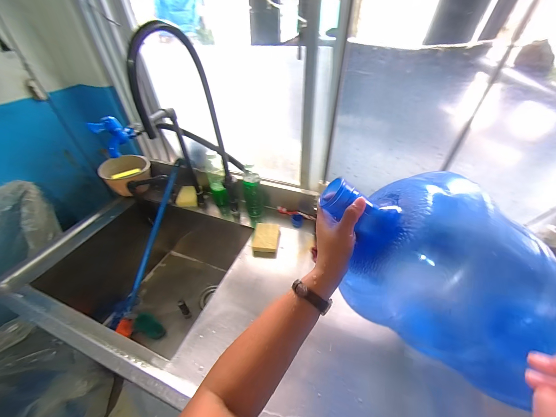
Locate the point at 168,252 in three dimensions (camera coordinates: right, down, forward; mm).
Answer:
(-547, 221, 1167)

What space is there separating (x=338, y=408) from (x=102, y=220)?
0.942 m

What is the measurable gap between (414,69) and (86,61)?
1.034m

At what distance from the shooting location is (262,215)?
2.794 ft

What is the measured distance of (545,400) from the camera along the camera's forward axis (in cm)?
16.0

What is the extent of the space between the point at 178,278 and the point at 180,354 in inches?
22.82

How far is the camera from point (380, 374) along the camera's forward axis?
0.475 metres

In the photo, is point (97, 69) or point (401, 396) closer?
point (401, 396)

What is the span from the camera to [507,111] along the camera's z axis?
1.853 feet

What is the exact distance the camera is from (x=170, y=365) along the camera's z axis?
503mm

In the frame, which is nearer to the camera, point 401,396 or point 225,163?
point 401,396

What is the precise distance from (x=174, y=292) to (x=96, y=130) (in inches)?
28.96

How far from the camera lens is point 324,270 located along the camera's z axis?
0.323 m

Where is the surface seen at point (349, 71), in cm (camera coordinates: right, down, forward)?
(18.1, -34.8, 59.5)

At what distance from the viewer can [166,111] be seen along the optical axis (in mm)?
647

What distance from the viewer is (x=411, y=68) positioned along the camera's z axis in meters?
0.550

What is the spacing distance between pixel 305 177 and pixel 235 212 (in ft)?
0.924

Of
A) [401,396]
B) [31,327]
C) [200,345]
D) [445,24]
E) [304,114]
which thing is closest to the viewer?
[401,396]

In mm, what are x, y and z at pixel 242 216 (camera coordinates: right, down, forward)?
(-138, 32, 921)

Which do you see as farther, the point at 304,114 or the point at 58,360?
the point at 58,360

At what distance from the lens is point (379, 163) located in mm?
708

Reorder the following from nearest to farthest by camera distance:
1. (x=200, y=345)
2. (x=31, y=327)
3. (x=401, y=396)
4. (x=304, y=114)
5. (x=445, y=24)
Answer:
(x=401, y=396) → (x=200, y=345) → (x=304, y=114) → (x=31, y=327) → (x=445, y=24)

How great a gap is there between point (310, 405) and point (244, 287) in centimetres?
29.3
